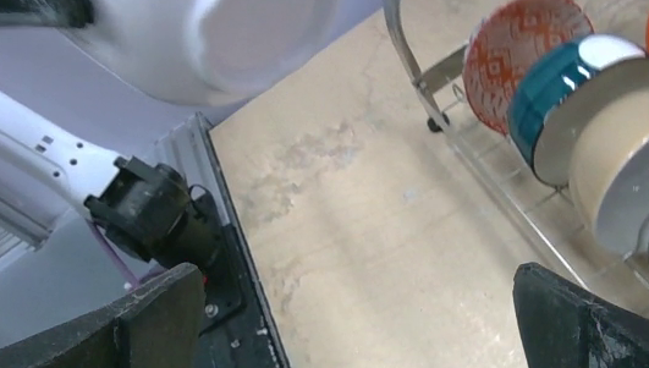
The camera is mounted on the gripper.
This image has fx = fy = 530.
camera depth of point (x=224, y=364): 51.5 cm
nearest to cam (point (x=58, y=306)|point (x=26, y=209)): point (x=58, y=306)
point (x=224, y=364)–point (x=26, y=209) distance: 48.5 cm
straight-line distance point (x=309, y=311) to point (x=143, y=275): 25.0 cm
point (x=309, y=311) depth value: 51.1 cm
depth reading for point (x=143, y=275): 65.4 cm
